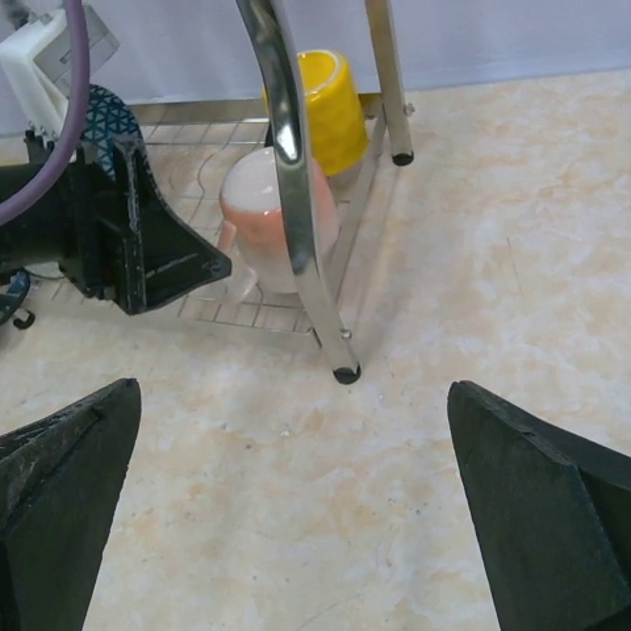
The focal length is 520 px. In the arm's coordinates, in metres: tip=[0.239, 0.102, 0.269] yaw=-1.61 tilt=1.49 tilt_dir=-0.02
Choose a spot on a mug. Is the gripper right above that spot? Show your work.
Mug: pixel (250, 203)
Going straight down, the gripper lands at: (394, 559)
Error right in the image ≈ -0.066 m
Error up in the image ≈ 0.216 m
Image right, in the arm's axes = (cos(yaw), sin(yaw)) = (cos(-1.61), sin(-1.61)) = (-0.039, -0.999)
Image up, in the arm's axes = (-sin(yaw), cos(yaw)) = (0.999, -0.039)
Move = error right × image right + error up × image up = -0.066 × (-0.039, -0.999) + 0.216 × (0.999, -0.039) = (0.218, 0.058) m
Target = tip + move = (0.239, 0.102) + (0.218, 0.058) = (0.457, 0.160) m
Length of the move = √(0.218² + 0.058²) = 0.226 m
Lined up (within 0.02 m)? 0.226 ≥ 0.02, so no
